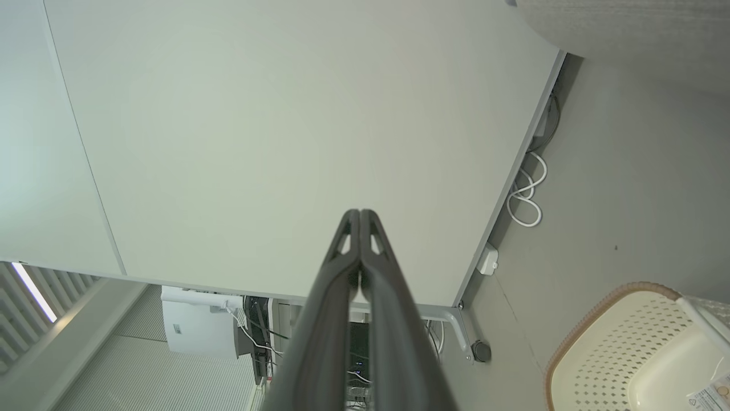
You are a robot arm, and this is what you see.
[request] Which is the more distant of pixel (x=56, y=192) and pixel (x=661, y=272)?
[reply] Pixel (x=56, y=192) is further away.
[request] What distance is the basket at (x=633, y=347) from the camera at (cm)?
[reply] 39.6 centimetres or so.
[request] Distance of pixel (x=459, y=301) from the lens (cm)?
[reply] Approximately 100.5 centimetres.
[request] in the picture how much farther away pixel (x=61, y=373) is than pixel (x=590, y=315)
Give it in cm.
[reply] Around 150.7 centimetres deeper.
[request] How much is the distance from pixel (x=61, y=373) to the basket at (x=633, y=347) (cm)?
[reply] The distance is about 319.6 centimetres.
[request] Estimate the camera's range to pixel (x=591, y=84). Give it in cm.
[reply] The depth is 60.2 centimetres.
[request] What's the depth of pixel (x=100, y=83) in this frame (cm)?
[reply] 62.1 centimetres.
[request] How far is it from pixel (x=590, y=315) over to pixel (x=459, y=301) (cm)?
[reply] Somewhere around 66.2 centimetres.
